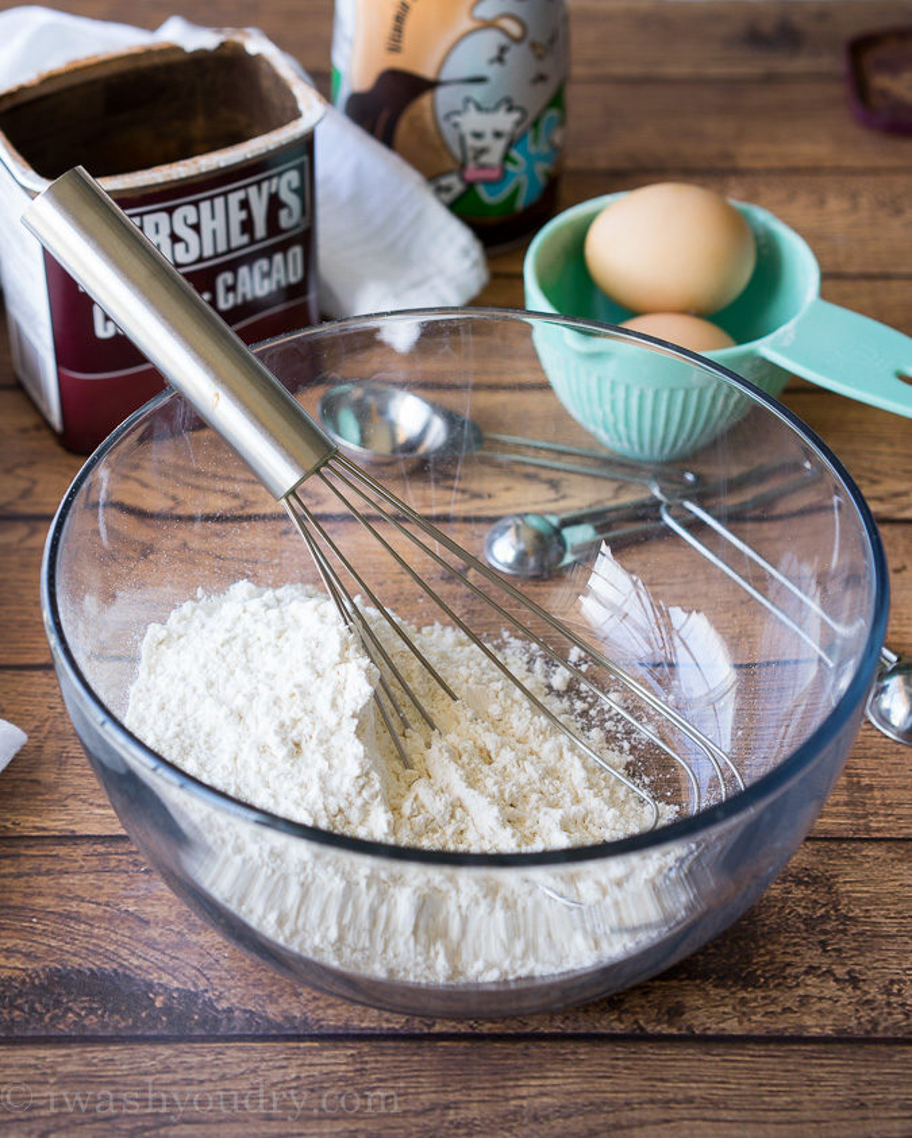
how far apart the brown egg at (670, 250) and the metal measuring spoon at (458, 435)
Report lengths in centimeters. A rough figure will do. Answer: Around 10 cm.
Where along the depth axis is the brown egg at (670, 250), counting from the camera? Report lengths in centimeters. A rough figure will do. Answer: Around 68 cm.
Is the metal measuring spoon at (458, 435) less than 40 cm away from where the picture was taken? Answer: No.
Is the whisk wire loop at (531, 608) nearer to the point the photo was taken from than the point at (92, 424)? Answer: Yes.
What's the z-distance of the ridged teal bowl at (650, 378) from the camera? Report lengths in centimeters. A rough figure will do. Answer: Around 63 cm.
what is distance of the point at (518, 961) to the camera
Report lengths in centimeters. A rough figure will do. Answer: Around 49 cm.
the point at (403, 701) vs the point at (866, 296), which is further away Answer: The point at (866, 296).
